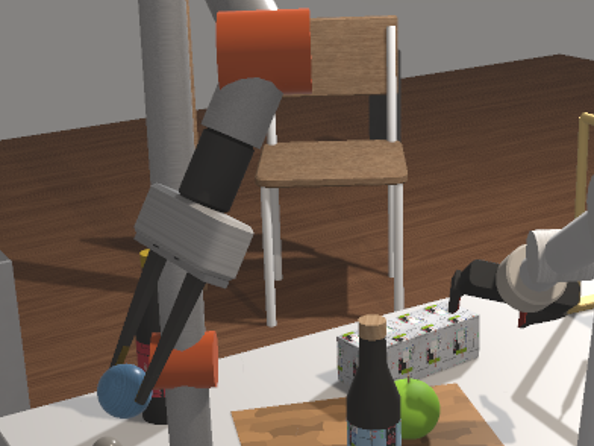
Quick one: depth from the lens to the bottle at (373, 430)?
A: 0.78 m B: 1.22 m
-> B: 1.22 m
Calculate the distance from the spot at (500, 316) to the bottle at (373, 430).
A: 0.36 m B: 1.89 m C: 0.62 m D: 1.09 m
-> C: 0.62 m
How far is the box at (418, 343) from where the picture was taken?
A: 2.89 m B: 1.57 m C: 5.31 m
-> B: 1.57 m
